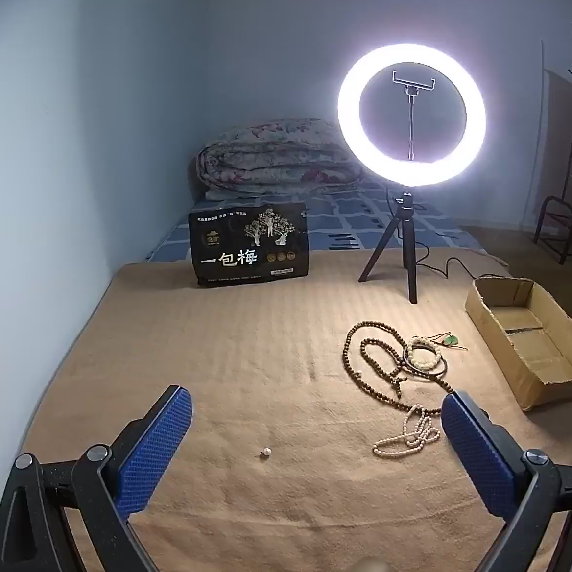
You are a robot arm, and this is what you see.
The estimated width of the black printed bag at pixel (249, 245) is 15.8cm.
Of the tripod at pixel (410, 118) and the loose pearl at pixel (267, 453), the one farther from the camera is the tripod.
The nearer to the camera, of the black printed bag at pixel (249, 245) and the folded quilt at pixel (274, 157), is the black printed bag.
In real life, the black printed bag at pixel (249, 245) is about 23.6cm long.
